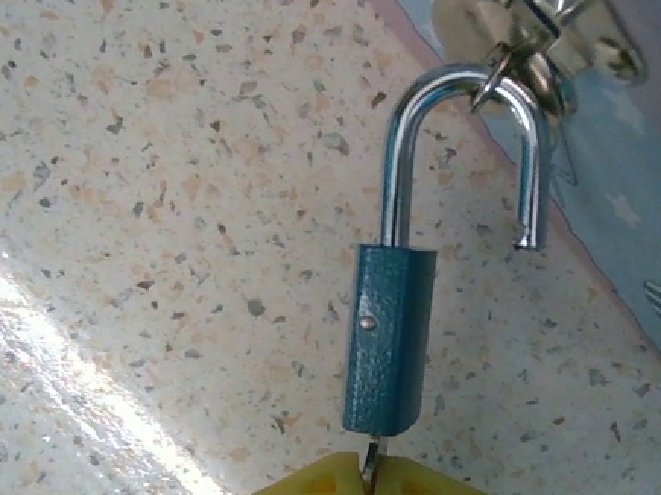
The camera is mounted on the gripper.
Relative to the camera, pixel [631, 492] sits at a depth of 118 mm.
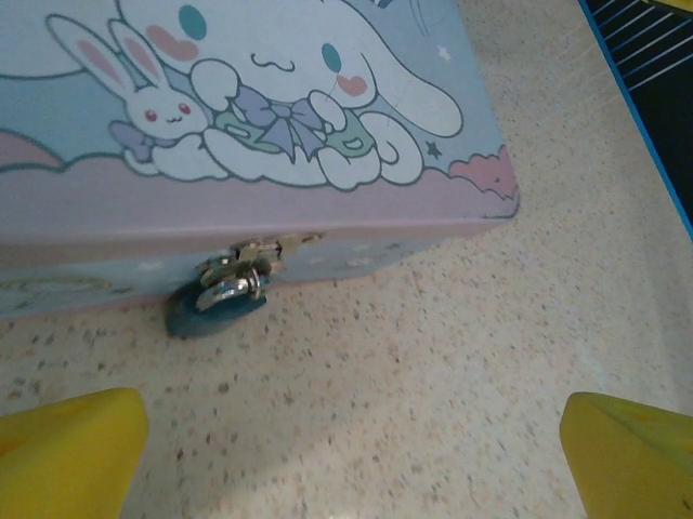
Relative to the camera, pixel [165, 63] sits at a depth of 79 mm.
